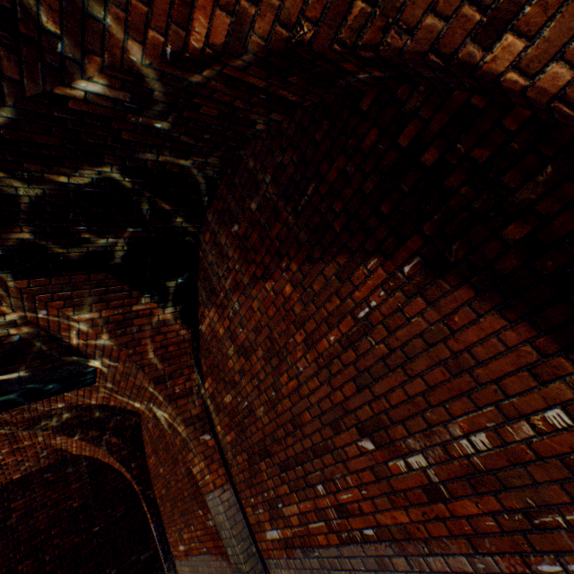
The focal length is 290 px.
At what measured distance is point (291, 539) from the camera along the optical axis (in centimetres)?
288

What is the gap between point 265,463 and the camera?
3.06 meters

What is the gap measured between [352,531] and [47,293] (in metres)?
3.47

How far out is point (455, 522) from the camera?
1645 millimetres

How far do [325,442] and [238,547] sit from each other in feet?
7.50

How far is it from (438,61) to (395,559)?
9.51ft

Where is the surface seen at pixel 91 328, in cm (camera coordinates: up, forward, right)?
(-47, 322, -219)

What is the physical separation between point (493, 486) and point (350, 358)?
0.98m

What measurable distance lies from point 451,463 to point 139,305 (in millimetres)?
3398

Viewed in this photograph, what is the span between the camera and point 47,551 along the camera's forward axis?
227 inches

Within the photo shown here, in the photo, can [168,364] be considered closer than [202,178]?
No

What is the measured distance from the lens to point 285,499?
2873 mm

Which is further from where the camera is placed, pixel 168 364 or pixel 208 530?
pixel 208 530

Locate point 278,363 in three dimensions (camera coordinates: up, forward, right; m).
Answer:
(-0.71, 2.67, -0.08)

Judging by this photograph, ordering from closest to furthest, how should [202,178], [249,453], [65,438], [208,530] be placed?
[202,178] → [249,453] → [208,530] → [65,438]

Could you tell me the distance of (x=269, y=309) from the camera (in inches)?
105

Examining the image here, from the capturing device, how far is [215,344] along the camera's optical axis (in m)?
3.55

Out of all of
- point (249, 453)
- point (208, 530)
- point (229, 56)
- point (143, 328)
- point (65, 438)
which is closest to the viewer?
point (229, 56)

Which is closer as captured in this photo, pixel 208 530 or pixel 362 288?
pixel 362 288

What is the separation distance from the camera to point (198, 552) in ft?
16.7

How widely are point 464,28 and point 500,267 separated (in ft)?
3.16

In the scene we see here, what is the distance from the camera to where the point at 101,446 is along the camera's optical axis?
254 inches

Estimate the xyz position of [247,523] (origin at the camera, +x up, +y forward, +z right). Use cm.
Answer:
(-294, 356, -50)
